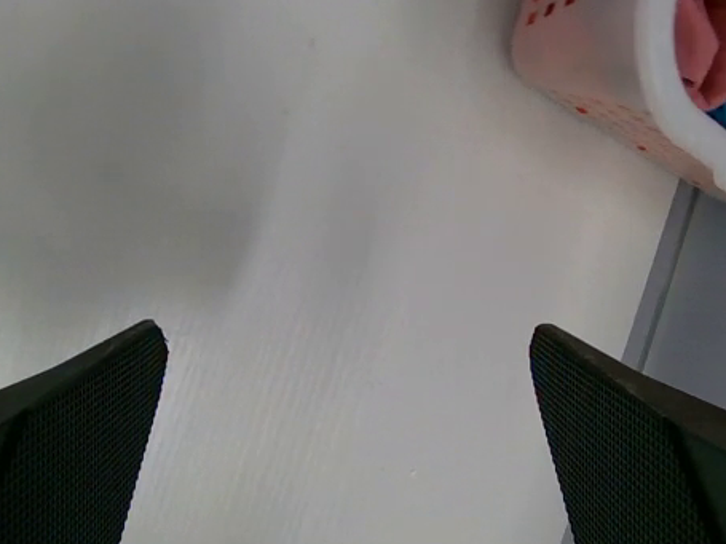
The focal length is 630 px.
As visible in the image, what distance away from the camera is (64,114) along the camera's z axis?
0.200 m

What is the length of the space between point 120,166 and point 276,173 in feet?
0.187

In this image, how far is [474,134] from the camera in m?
0.281

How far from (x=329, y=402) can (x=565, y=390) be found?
15.4 cm

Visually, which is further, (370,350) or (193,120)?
(370,350)

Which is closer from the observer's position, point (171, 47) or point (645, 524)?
point (645, 524)

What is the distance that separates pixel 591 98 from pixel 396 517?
206 millimetres

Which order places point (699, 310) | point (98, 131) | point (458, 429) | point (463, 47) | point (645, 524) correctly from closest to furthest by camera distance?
point (645, 524) → point (98, 131) → point (463, 47) → point (458, 429) → point (699, 310)

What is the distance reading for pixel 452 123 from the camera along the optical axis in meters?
0.274

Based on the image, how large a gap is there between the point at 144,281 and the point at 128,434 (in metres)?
0.104

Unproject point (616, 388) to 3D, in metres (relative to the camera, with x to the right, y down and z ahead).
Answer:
(0.042, 0.019, 0.104)

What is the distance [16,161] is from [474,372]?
0.215 meters

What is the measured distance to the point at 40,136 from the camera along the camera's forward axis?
197 millimetres

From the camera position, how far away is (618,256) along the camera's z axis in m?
0.343

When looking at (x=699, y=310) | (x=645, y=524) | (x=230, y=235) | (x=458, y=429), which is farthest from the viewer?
(x=699, y=310)

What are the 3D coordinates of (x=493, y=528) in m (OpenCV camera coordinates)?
(0.069, 0.135, 0.331)

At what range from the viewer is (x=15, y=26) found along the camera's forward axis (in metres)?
0.189

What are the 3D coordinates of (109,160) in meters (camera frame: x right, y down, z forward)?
(-0.086, -0.038, 0.209)

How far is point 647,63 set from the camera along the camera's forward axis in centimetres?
18.1

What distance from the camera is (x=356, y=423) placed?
0.276m

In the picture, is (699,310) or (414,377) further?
(699,310)

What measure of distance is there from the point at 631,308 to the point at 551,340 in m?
0.242

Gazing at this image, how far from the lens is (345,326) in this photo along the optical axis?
26.5 centimetres
